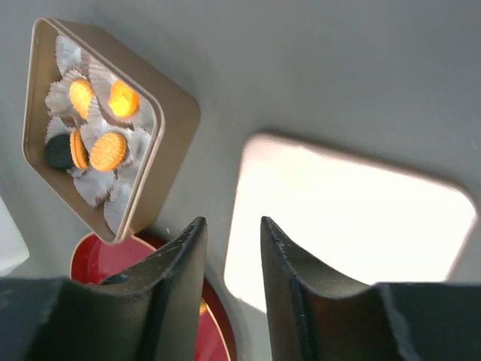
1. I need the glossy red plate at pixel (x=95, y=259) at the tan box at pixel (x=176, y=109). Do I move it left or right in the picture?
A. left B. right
B. right
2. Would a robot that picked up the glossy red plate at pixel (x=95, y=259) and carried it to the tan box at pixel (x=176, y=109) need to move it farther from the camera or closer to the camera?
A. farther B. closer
B. closer
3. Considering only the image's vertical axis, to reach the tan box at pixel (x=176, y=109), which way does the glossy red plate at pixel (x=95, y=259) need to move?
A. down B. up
B. up
